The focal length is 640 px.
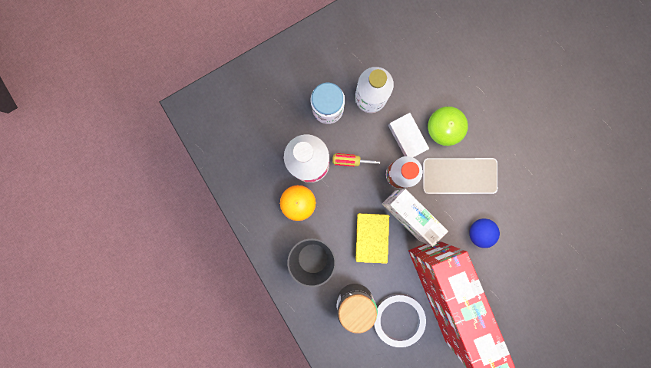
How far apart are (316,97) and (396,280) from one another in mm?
393

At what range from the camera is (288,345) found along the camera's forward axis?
2.096 meters

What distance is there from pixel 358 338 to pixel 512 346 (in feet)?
0.983

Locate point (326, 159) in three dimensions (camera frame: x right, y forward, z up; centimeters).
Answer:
(0.2, 105.9, 4.2)

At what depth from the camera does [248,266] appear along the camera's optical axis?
6.904ft

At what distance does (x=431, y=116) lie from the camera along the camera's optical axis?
1209mm

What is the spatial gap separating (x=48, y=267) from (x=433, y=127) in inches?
58.91

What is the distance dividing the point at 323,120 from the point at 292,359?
1.133 m

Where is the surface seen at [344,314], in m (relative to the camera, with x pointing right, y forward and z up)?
(0.033, 1.107, -0.228)

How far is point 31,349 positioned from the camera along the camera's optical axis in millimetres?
2105

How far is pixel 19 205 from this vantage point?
6.947ft

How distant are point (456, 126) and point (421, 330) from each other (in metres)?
0.394

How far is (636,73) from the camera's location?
1.252 m

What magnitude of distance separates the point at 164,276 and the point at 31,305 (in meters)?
0.454

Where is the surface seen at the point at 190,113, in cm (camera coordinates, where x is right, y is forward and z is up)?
(-26.8, 125.9, 14.1)

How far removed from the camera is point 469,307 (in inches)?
37.38

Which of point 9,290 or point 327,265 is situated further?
point 9,290

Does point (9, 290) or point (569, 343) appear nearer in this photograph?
point (569, 343)

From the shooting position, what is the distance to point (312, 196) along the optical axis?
1.207 metres

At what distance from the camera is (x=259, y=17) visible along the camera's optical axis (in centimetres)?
212.5
